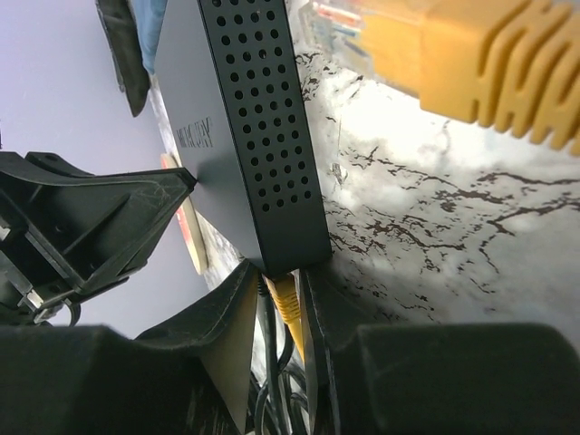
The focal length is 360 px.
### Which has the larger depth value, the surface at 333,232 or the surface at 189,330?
The surface at 333,232

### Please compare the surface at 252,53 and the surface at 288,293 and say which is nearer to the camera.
The surface at 252,53

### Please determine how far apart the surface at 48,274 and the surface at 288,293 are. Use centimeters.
~15.1 cm

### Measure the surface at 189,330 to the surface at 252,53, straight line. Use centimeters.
~7.7 cm

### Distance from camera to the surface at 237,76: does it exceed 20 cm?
No

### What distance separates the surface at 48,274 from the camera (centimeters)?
~20.4 cm

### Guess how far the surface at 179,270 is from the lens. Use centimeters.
~72.3 cm

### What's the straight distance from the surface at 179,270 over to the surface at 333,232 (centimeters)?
~65.7 cm

